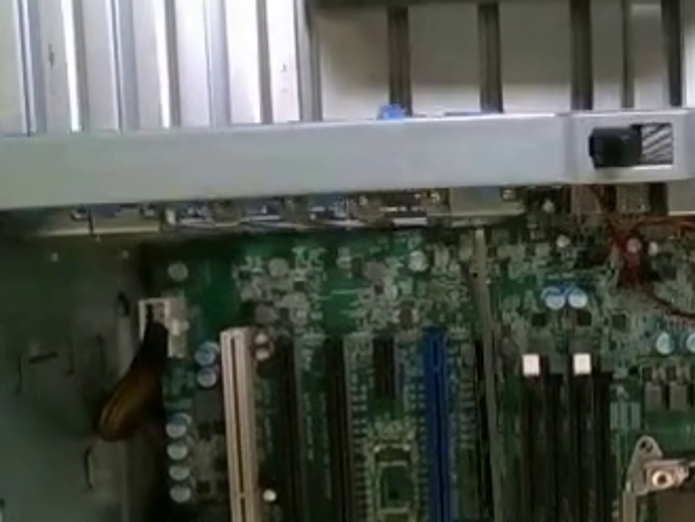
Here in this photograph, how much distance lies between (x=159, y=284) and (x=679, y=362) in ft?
0.730

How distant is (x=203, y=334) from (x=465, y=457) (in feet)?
0.403

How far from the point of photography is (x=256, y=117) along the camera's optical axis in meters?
0.374

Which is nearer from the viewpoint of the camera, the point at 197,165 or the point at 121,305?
the point at 197,165

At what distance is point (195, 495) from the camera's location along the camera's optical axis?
0.358 metres

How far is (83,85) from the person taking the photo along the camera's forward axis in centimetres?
37.9

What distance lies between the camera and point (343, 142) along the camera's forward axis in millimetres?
198

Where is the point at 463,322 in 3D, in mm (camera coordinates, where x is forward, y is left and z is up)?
(349, -49, -26)

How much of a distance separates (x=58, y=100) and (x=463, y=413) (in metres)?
0.222

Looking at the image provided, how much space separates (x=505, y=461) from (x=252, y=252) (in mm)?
139

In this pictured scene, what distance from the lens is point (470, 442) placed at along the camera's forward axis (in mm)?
348

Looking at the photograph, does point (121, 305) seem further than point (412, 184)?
Yes

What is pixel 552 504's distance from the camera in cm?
34.2

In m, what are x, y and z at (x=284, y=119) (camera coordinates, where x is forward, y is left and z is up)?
(0.373, 0.027, 0.061)

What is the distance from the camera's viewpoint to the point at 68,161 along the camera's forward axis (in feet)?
0.668

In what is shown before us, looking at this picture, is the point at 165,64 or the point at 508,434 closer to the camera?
the point at 508,434

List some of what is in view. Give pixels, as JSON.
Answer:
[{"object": "ram", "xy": [493, 432]}]

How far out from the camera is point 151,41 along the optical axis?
0.376m
